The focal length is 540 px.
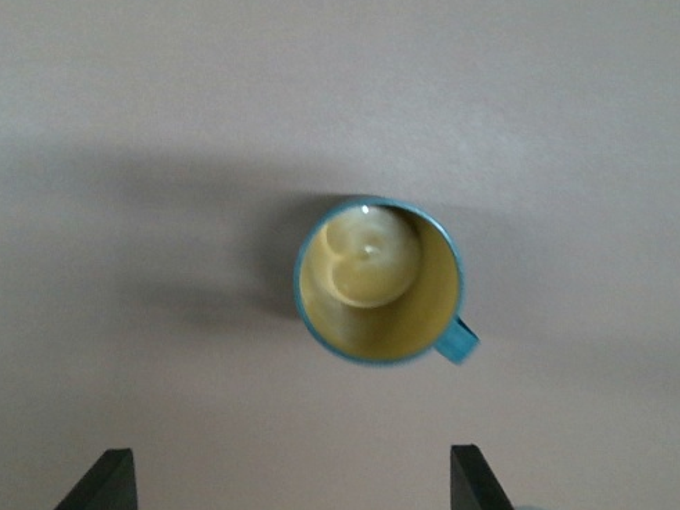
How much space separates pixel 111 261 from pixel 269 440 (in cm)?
16.1

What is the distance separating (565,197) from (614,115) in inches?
2.28

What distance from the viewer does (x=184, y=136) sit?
336mm

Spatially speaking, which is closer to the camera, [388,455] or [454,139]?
[454,139]

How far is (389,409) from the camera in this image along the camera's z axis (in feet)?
1.203

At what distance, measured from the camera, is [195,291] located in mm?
352

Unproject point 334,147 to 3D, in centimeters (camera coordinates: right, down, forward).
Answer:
(-0.4, -6.8, 33.8)

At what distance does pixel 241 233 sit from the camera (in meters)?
0.346

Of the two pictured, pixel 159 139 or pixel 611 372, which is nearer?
pixel 159 139

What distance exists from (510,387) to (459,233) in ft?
0.369

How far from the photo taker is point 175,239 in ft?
1.135

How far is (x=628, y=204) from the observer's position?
347 mm

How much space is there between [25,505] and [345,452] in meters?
0.232

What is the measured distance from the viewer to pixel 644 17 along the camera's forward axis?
32.8 cm

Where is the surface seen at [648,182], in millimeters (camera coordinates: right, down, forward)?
(197, -47, 345)

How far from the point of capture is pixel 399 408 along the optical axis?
367 millimetres

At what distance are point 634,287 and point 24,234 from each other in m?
0.403

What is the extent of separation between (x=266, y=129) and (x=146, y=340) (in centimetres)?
16.1

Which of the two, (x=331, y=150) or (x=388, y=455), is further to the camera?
(x=388, y=455)

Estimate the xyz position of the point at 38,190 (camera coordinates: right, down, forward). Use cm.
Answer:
(-19.4, -4.1, 33.9)

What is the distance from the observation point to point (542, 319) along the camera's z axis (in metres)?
0.358
